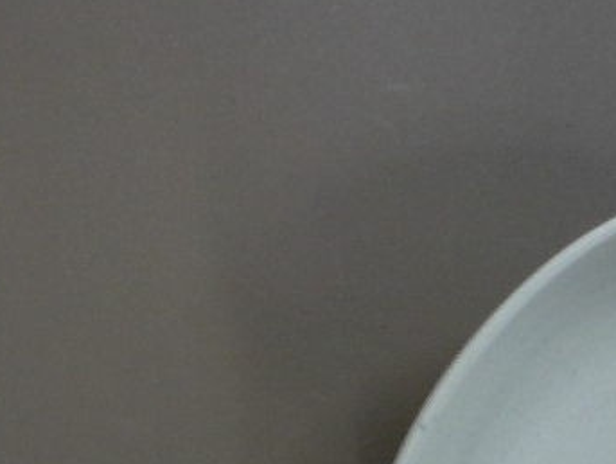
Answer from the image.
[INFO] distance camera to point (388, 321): 204 mm
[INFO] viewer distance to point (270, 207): 198 mm
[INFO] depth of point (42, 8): 189 mm
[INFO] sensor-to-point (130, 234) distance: 189 mm
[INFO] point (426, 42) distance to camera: 214 mm
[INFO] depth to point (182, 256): 192 mm
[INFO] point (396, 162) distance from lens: 208 mm
